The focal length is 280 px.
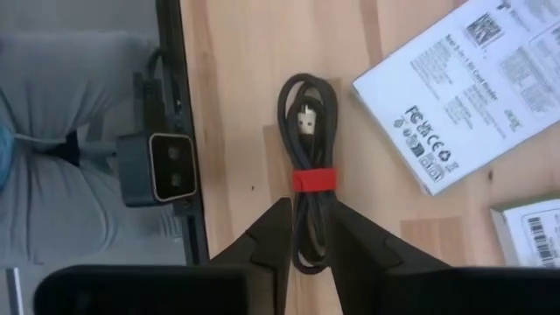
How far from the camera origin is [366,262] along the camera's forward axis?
2.61 inches

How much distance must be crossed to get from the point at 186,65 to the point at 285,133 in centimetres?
9.7

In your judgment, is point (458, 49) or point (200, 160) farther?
point (200, 160)

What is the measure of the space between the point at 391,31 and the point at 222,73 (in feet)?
0.391

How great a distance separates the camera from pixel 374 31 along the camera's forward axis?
7.30 inches

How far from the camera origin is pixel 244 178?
0.685 feet

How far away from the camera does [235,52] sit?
0.677 feet

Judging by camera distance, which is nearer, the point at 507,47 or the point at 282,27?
the point at 507,47

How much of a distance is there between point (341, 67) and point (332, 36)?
0.88 inches

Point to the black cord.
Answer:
[329, 131]

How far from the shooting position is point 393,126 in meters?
0.170

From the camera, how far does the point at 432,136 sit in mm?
166

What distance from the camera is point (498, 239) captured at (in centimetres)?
17.4

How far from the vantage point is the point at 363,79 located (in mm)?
174

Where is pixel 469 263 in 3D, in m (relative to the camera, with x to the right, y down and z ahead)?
(0.120, 0.067, 0.179)

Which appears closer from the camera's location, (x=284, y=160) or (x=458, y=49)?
(x=458, y=49)

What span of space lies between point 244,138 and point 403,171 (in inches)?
4.39

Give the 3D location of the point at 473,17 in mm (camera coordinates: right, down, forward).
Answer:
(108, -79, 158)

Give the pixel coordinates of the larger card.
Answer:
(459,97)
